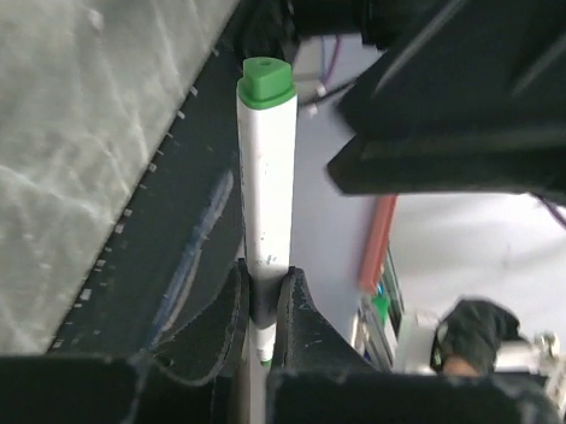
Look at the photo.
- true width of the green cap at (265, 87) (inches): 0.4
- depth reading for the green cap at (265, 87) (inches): 3.6
